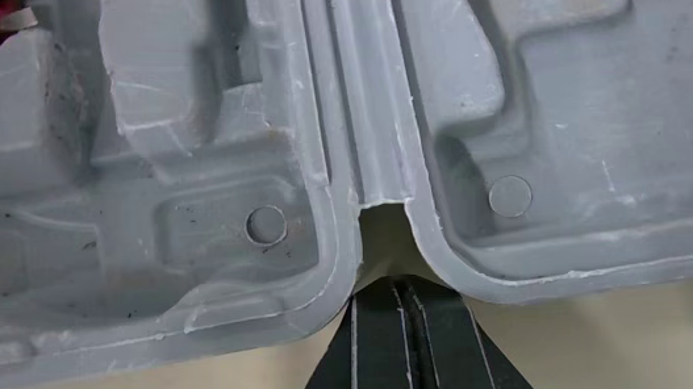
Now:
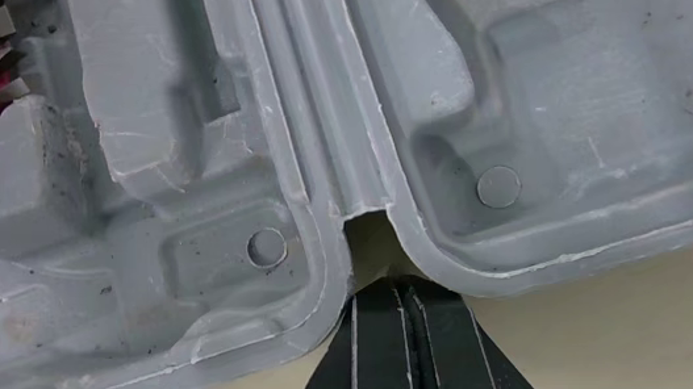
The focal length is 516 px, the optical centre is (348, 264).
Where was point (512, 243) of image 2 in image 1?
moved
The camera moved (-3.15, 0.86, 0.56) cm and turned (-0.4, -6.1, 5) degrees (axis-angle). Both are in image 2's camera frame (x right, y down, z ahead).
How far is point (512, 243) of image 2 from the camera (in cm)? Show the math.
In image 1: it moved, so can't triangulate
Depth by eye ≈ 7.9 cm
